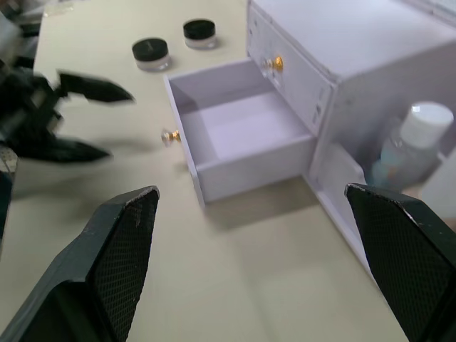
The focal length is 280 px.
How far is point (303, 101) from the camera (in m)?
0.235
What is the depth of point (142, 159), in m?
0.313
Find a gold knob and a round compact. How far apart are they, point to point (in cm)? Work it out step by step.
Gold knob: at (274, 64), depth ≈ 26.0 cm
Round compact: at (200, 30), depth ≈ 46.1 cm
Difference across the image ≈ 16.0 cm
Depth difference = 46.1 - 26.0 = 20.1 cm
Distance = √(difference across the image² + depth difference²) = √(16.0² + 20.1²) = 25.7 cm
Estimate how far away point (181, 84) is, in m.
0.322
